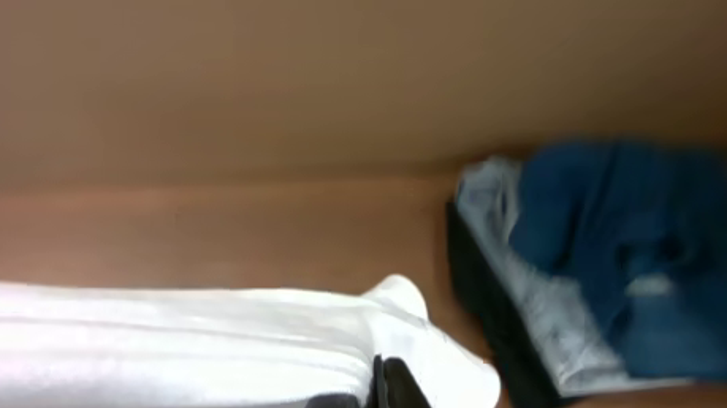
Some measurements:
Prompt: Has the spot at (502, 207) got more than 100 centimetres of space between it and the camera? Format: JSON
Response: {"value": false}

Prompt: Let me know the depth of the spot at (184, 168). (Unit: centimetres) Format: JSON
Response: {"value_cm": 73}

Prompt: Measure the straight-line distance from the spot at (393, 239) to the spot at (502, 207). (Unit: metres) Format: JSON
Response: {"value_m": 0.15}

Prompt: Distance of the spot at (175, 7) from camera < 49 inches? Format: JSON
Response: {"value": true}

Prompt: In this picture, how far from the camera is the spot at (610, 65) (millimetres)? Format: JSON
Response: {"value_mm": 553}

